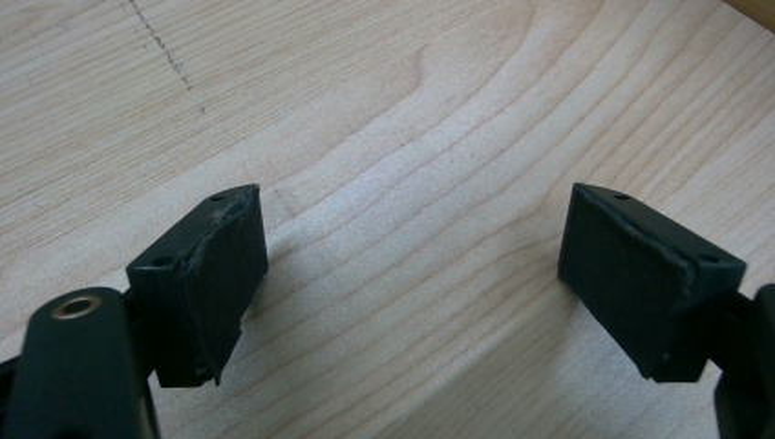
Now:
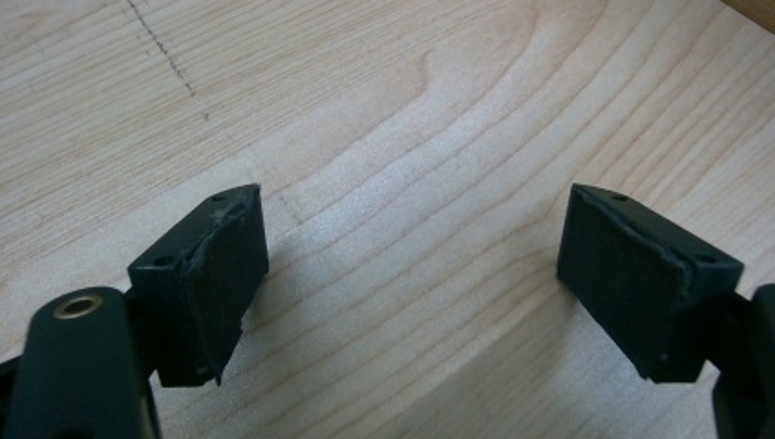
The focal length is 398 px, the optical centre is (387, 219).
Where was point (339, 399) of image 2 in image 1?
[329, 389]
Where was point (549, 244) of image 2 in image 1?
[541, 237]
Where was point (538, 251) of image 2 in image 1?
[530, 244]
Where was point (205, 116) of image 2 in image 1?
[201, 109]
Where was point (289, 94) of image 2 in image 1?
[285, 88]
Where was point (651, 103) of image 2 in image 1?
[646, 99]
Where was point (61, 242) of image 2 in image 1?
[57, 232]
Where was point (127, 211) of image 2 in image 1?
[122, 202]
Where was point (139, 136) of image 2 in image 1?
[136, 129]
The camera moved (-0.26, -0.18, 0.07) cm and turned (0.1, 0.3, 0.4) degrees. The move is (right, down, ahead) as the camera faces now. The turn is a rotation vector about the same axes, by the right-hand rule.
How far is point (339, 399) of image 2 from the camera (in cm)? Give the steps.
Same point in image 1: (329, 389)
Lens distortion: small
Corrected for the turn = (329, 389) rotated by (-0.1, -0.3, -0.4) degrees = (328, 390)
Disparity in x = 328 − 339 = -11 px
Pixels from centre = 328 − 387 = -59 px
Depth = (focal length × move right − pixels from centre × move ahead) / disparity = (398 × (-0.26) − (-59) × 0.07) / (-11) = (-103.48 − (-4.13)) / (-11) = -99.35 / (-11) = 9.0 cm
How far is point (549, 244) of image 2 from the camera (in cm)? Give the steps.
Same point in image 1: (541, 237)
Lens distortion: small
Corrected for the turn = (541, 237) rotated by (-0.1, -0.3, -0.4) degrees = (539, 237)
Disparity in x = 539 − 549 = -10 px
Pixels from centre = 539 − 387 = 152 px
Depth = (focal length × move right − pixels from centre × move ahead) / disparity = (398 × (-0.26) − 152 × 0.07) / (-10) = (-103.48 − 10.64) / (-10) = -114.12 / (-10) = 11.4 cm
